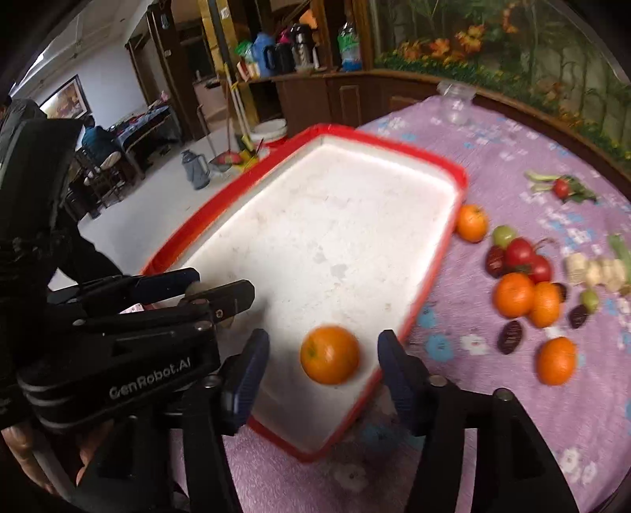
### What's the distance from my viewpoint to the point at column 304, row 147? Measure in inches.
Looks like 11.3 in.

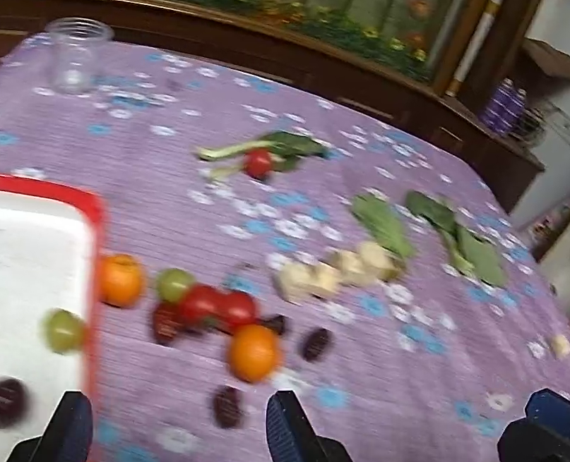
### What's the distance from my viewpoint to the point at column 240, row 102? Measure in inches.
Looks like 24.9 in.

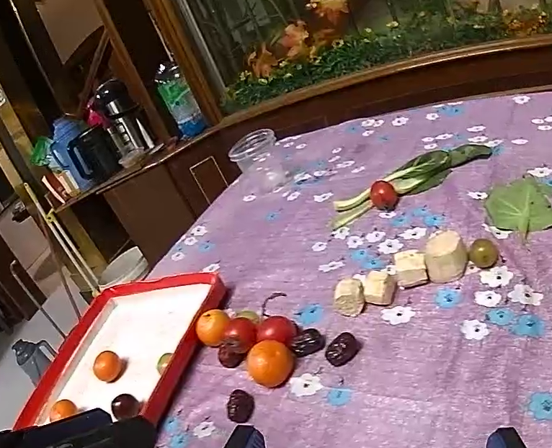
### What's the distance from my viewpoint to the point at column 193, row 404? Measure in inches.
Looks like 14.2 in.

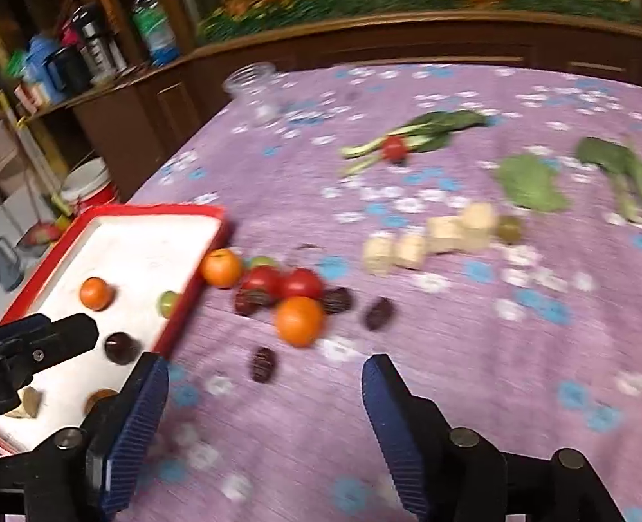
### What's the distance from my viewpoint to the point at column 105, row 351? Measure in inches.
Looks like 11.3 in.

